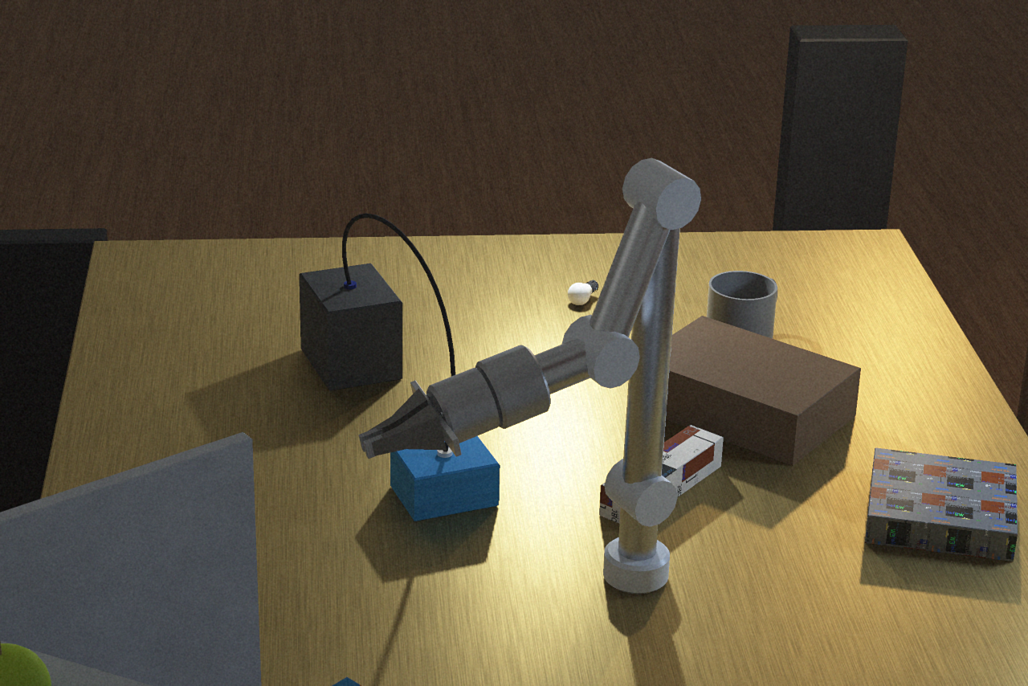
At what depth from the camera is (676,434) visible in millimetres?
2481

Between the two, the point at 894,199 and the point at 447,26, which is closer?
the point at 894,199

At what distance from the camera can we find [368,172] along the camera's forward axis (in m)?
5.465

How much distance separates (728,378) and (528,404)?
57.9 centimetres

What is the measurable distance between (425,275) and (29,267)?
82.6 cm

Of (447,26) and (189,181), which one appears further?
(447,26)

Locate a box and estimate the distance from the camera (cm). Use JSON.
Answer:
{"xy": [757, 389], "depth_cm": 252.6}

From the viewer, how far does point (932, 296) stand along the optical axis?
2929 mm

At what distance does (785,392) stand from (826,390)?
1.93 inches

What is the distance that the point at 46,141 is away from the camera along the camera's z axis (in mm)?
5599

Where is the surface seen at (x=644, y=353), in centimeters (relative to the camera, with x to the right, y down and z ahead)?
(13.2, 1.1, 213.9)

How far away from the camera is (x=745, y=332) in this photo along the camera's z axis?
8.730 feet

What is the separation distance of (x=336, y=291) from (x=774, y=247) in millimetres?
735

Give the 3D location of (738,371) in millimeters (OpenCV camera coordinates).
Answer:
(272, 34, 2567)

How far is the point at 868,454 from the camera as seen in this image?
2.532 metres

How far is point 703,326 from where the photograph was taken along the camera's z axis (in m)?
2.674

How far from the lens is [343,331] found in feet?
8.558

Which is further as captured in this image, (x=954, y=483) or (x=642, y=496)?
(x=954, y=483)
